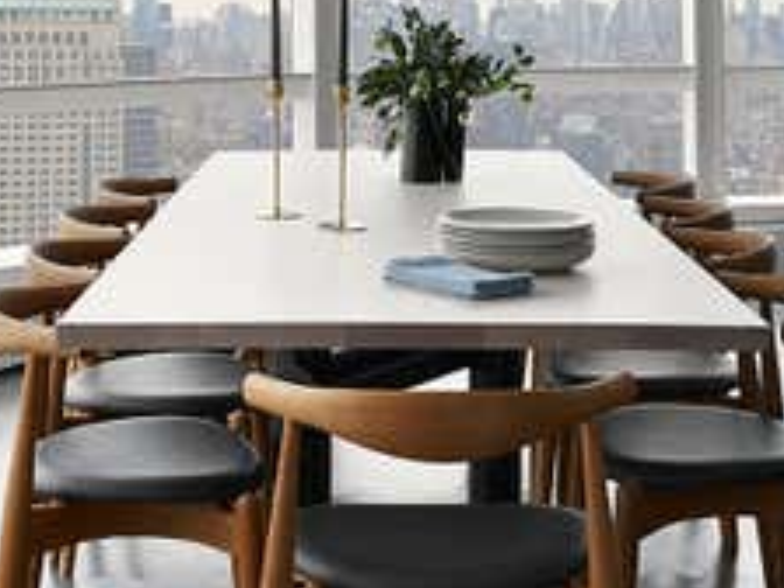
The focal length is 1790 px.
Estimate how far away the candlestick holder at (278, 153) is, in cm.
362.8
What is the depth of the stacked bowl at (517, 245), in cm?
287.5
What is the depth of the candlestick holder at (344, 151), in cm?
338.3
